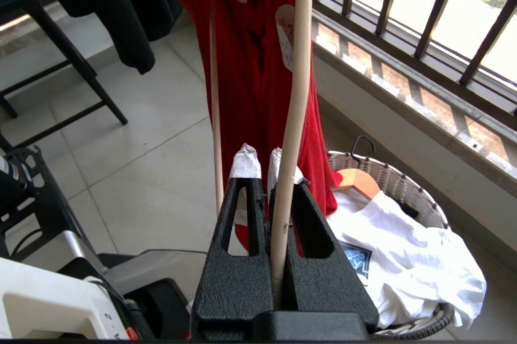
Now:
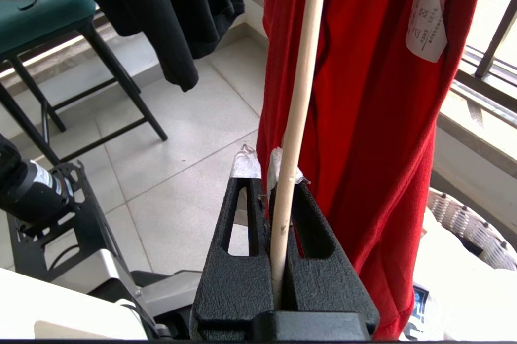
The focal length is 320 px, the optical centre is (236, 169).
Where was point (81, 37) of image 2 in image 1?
[27, 16]
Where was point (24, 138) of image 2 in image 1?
out of view
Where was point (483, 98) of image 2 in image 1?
[421, 77]
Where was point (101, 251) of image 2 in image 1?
[65, 233]
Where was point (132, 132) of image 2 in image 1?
[90, 117]
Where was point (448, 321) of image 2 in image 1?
[388, 275]
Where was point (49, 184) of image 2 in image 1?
[5, 170]
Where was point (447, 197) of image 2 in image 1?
[388, 167]
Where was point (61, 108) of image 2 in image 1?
[10, 92]
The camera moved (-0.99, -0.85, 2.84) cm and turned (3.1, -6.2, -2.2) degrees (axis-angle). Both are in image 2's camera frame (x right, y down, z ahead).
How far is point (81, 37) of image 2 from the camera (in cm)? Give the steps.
Same point in image 1: (27, 16)
Lens distortion: small
Without the rotation = (27, 16) rotated by (-3.1, 6.2, 2.2) degrees = (82, 38)
Shift in x = 82 - 81 = 1 px, too small to triangulate
Depth ~ 138.8 cm
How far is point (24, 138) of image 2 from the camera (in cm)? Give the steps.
Same point in image 1: out of view, so can't triangulate
Depth ~ 147.1 cm
